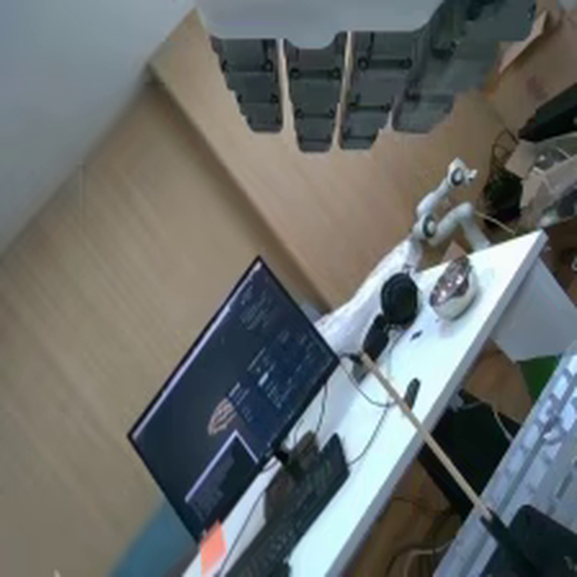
**Depth-wise, which is further back, pixel column 142, row 78 or pixel column 75, row 32?**
pixel column 142, row 78

**Depth-wise, which is further back, pixel column 266, row 544 or pixel column 179, row 472?**
pixel column 179, row 472

**Depth-wise, which is further back, pixel column 202, row 29 or pixel column 57, row 109?**
pixel column 202, row 29

**Tell me how far it is between pixel column 266, row 544 and pixel column 202, row 29. A rough figure will do.**
roughly 2.7 m

**the depth at pixel column 529, row 52? A rough figure will do.**
roughly 2.5 m

**I'd like to know the distance between pixel column 142, row 78 and pixel column 57, row 109. A rough figure will do.**
roughly 0.7 m

**Please give distance of pixel column 529, row 52 from pixel column 179, row 472. A rough figure will do.**
roughly 3.0 m

